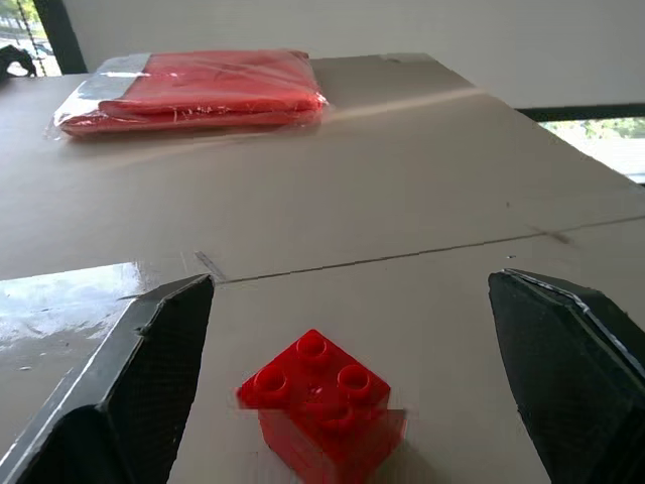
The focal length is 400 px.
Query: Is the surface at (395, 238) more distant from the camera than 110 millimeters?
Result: Yep
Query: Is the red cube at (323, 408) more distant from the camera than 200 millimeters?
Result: Nope
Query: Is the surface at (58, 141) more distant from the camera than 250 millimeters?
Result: Yep
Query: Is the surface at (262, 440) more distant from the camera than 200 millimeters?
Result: Nope
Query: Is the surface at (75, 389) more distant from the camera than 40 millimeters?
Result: Yep
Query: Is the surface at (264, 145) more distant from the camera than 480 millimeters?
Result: Nope
